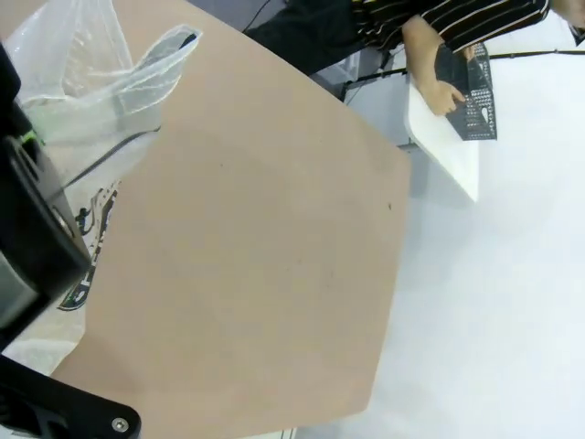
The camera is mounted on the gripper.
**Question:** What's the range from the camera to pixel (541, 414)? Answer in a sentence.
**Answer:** Relative to the camera, pixel (541, 414) sits at a depth of 310 mm.

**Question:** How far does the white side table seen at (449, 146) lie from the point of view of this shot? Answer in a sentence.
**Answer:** The z-distance from the camera to the white side table seen at (449, 146) is 346 mm.

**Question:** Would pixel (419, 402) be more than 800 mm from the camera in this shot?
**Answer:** No.

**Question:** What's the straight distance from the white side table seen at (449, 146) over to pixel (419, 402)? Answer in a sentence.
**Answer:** distance from the white side table seen at (449, 146) to pixel (419, 402) is roughly 321 mm

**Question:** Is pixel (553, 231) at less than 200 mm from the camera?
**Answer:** No.

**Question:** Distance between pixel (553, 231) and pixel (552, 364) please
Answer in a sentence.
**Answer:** The distance of pixel (553, 231) from pixel (552, 364) is about 176 mm.

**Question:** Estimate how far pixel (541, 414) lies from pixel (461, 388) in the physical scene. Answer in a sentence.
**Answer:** The direct distance between pixel (461, 388) and pixel (541, 414) works out to 148 mm.

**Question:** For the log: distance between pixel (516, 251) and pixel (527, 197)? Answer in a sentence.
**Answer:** Between pixel (516, 251) and pixel (527, 197), the distance is 66 mm.

